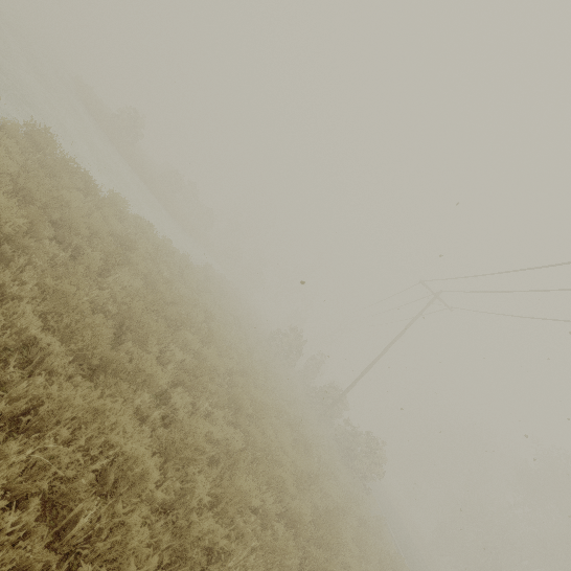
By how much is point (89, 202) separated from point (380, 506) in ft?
80.9

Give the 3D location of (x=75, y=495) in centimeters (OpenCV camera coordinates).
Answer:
(-194, 193, 311)

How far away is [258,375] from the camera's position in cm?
1246

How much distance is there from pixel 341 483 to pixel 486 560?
853 inches

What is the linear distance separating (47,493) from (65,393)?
853 mm

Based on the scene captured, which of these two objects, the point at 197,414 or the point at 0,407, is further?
the point at 197,414

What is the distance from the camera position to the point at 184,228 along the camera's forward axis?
2919cm

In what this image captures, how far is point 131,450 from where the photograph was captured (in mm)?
3756

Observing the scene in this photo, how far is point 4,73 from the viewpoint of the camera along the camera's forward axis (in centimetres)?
1129

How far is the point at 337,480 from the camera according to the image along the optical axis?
49.7 ft

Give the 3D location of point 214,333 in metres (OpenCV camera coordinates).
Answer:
(-2.33, 1.55, 11.01)

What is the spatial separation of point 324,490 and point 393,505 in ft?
88.7

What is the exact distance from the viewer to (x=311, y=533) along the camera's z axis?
7.61 m

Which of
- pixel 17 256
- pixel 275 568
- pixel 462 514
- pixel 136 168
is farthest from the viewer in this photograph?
pixel 462 514

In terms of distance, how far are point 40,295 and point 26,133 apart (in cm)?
631

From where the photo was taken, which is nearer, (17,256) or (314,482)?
(17,256)

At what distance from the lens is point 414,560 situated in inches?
780

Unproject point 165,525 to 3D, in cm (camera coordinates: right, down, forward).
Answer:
(-138, 276, 389)

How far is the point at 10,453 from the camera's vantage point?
2.78 meters

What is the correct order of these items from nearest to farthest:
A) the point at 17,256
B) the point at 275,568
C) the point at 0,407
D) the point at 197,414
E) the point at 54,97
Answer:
the point at 0,407
the point at 17,256
the point at 275,568
the point at 197,414
the point at 54,97

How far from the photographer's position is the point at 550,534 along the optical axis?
27136mm

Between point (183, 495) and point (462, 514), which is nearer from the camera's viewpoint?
point (183, 495)

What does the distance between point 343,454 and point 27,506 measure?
19217mm
